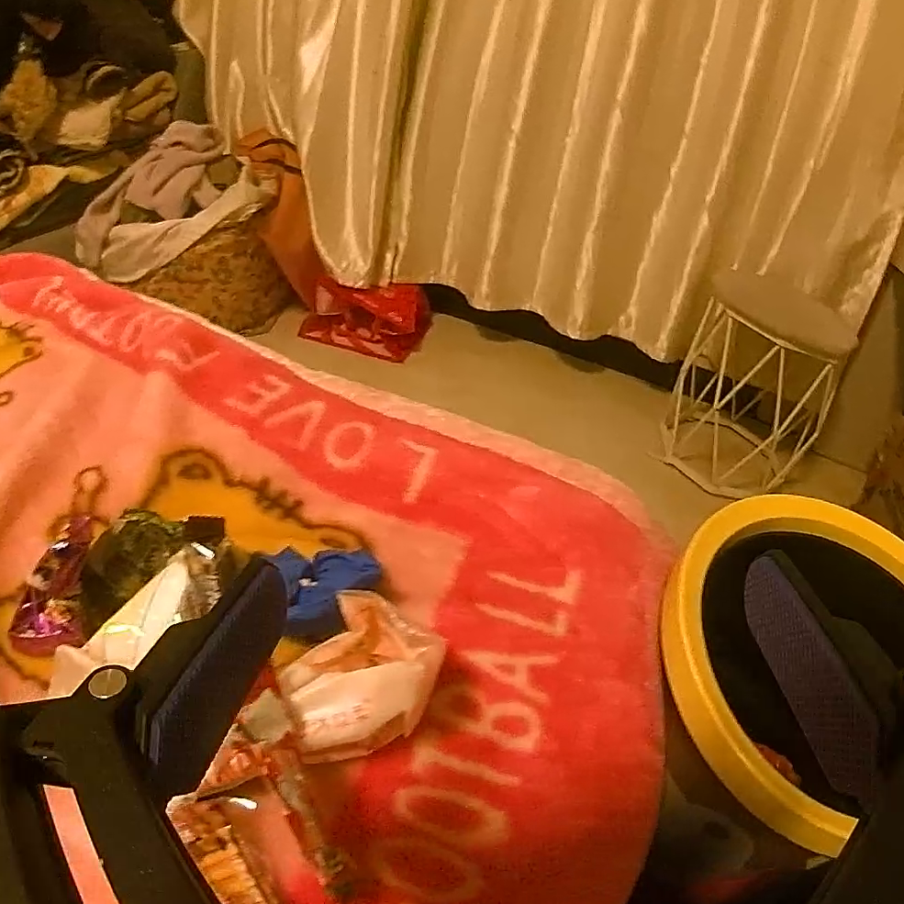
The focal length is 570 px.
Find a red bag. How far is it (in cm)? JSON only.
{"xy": [368, 316], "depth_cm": 146.9}
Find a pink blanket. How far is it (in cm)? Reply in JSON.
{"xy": [510, 609], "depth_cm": 29.3}
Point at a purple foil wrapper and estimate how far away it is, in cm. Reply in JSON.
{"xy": [56, 591], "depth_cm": 19.2}
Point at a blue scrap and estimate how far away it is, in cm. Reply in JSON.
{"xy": [327, 586], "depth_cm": 24.8}
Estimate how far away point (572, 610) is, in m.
0.302
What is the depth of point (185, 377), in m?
0.363
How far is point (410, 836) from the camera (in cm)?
17.8
